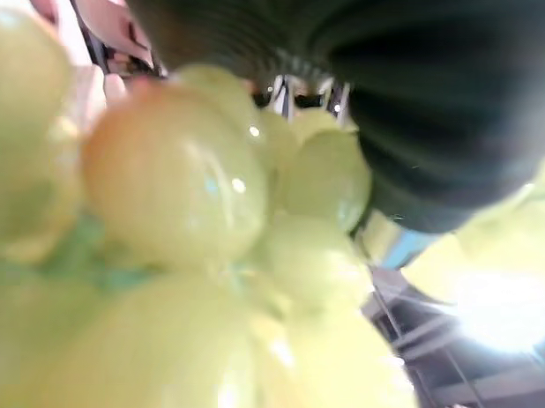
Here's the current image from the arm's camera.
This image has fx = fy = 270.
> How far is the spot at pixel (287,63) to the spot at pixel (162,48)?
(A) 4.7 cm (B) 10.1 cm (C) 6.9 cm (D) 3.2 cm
D
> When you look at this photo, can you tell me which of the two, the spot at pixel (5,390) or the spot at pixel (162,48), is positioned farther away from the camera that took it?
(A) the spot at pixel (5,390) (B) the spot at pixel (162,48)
B
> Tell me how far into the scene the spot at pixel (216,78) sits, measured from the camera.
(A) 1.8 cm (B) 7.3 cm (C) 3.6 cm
B
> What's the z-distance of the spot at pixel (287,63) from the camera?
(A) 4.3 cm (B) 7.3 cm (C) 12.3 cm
B
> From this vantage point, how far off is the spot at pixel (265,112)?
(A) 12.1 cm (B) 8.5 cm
B
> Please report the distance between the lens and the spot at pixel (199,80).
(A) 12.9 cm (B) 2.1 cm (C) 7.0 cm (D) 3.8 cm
C
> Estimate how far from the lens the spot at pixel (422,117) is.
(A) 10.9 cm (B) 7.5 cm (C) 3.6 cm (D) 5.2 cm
D
